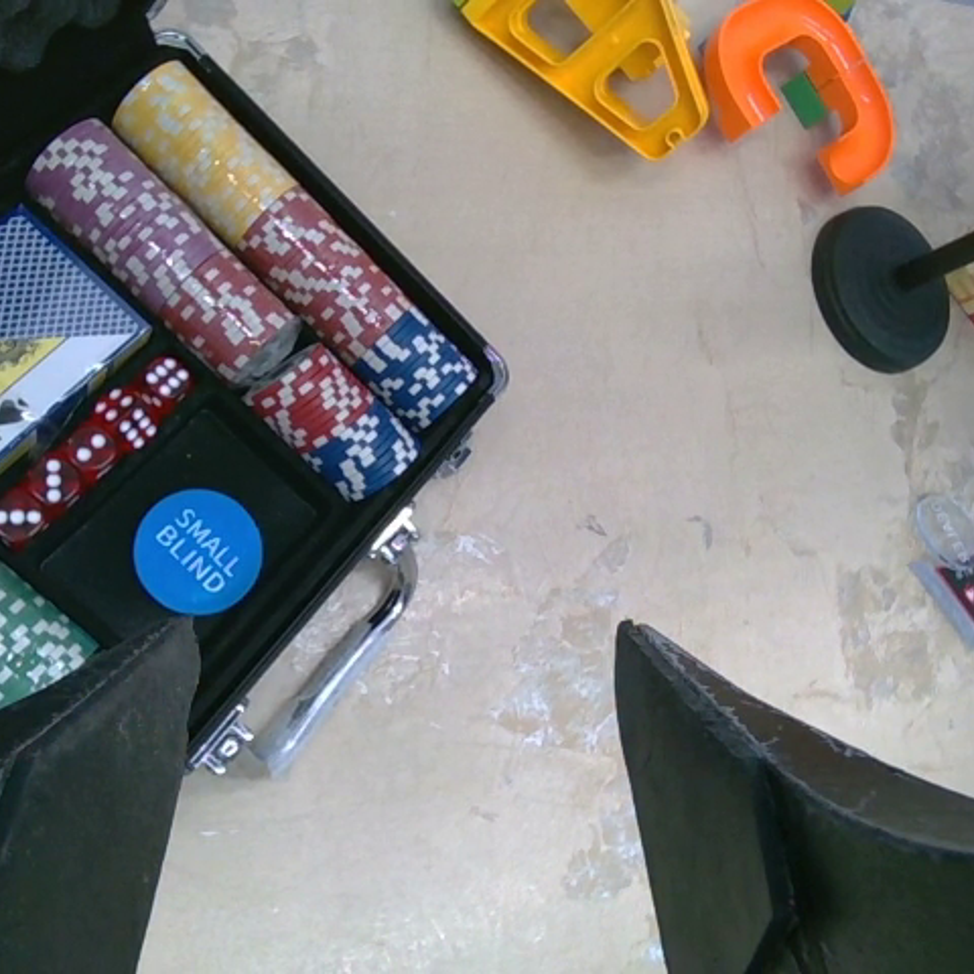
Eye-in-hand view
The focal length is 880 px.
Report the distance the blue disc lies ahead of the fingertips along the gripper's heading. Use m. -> 0.136 m
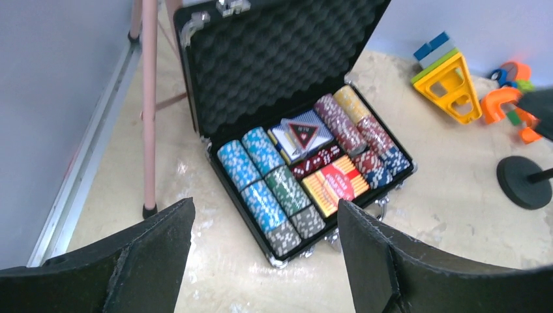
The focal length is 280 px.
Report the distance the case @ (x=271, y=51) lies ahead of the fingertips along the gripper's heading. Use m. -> 0.247 m
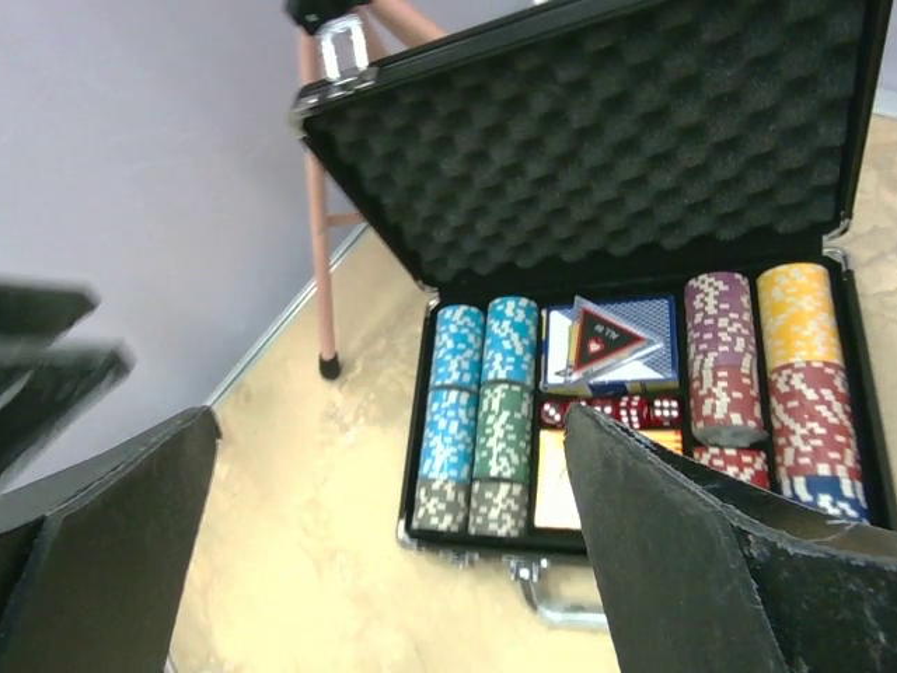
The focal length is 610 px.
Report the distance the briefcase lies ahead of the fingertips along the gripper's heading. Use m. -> 0.253 m
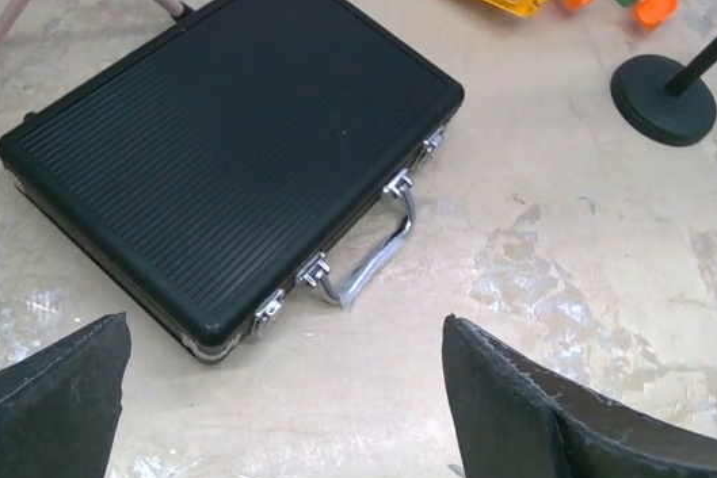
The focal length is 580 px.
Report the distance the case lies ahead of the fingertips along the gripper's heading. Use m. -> 0.229 m
